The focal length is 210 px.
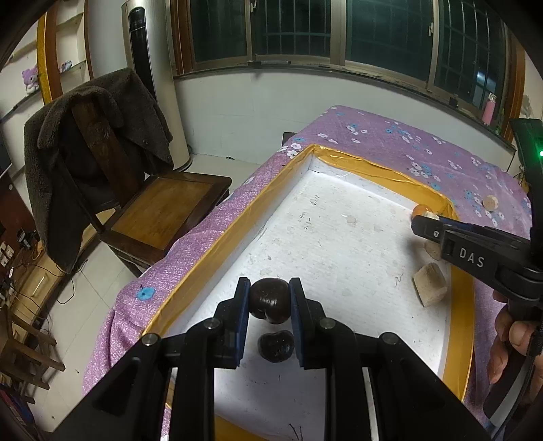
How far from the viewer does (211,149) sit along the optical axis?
180.8cm

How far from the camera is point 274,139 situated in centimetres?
147.5

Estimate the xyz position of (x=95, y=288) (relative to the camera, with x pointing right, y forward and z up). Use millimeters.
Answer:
(-1069, 914, -361)

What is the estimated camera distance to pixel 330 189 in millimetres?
259

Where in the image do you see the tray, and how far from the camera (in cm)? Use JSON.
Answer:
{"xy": [346, 163], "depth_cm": 25.9}

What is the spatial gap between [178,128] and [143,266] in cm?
140.1

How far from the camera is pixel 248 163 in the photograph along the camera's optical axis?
1746mm

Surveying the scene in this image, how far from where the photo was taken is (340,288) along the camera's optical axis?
0.17 m

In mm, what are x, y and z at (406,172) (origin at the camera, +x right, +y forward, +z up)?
(249, 313, 103)

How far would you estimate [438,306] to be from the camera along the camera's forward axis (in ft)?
0.49

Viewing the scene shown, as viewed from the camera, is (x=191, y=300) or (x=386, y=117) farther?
(x=386, y=117)

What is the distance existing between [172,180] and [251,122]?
3.067 ft

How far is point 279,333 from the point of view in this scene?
0.13 meters

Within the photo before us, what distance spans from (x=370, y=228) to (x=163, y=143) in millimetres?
855

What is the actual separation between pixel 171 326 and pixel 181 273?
0.06 meters

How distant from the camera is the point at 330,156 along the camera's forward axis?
0.863ft

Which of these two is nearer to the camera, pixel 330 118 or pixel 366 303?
pixel 366 303

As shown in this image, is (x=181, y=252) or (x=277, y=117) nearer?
(x=181, y=252)

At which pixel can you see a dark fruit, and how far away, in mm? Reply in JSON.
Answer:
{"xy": [270, 299], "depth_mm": 104}
